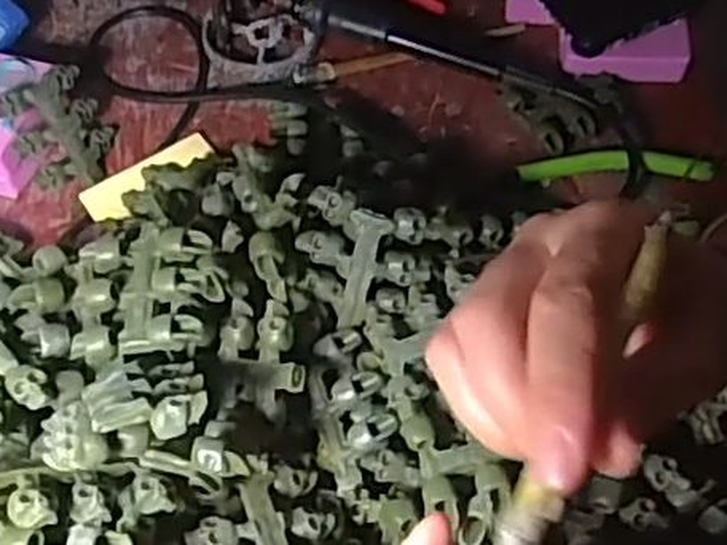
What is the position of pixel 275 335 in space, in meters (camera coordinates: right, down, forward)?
(-0.036, 0.025, 0.361)

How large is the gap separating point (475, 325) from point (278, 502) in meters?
0.14

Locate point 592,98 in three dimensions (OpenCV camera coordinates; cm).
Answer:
(12.5, -9.5, 49.0)

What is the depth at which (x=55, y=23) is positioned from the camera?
1.839 feet

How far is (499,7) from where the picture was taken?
552mm

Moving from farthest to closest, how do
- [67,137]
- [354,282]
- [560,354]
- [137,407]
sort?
[67,137] > [354,282] > [137,407] > [560,354]

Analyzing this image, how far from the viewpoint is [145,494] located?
302 millimetres

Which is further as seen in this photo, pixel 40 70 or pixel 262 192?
pixel 40 70

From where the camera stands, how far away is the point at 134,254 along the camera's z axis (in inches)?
14.77

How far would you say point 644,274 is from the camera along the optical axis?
0.792 feet

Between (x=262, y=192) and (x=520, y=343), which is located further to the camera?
(x=262, y=192)

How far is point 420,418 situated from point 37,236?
244 mm

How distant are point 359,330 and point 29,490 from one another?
0.15 meters

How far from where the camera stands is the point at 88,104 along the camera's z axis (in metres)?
0.49

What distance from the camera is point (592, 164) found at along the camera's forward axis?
47.9cm

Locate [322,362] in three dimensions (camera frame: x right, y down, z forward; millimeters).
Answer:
(-17, 39, 383)

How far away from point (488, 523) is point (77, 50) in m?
0.38

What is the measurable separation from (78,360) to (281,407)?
8.2cm

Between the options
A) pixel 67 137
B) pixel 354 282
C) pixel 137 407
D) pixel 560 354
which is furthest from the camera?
pixel 67 137

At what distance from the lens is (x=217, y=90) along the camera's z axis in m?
0.53

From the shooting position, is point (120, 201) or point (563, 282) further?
point (120, 201)

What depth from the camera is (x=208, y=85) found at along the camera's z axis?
1.747 feet

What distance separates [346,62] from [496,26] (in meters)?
0.10
